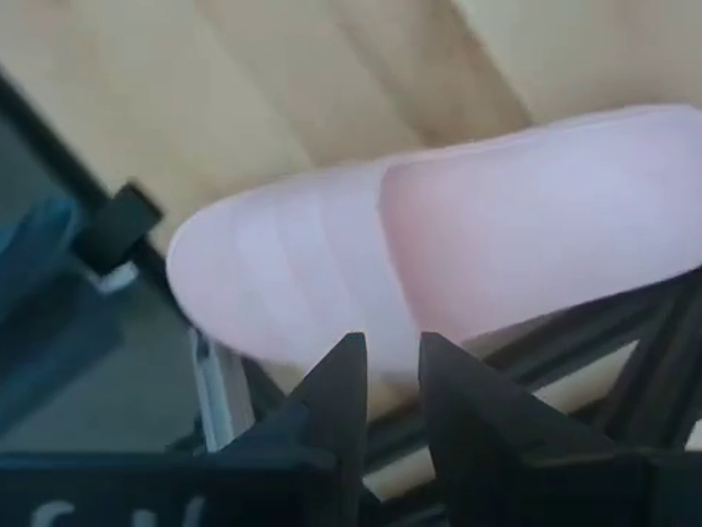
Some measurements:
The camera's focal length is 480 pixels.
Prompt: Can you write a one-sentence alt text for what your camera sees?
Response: A pale pink slide slipper lies on a light wood-look surface beside dark bars, with black gripper fingers in the foreground.

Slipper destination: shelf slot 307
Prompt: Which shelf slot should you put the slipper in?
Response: Shelf slot 307

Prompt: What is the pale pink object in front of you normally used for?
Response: It is worn on a foot to protect it and keep it comfortable while walking.

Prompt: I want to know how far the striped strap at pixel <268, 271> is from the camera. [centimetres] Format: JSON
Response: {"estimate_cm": 21.4}

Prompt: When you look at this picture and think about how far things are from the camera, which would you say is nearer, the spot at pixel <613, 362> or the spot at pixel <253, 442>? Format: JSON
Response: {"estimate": "spot at pixel <253, 442>"}

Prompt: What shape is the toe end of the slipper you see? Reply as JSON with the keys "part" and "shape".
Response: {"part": "toe end", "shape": "rounded"}

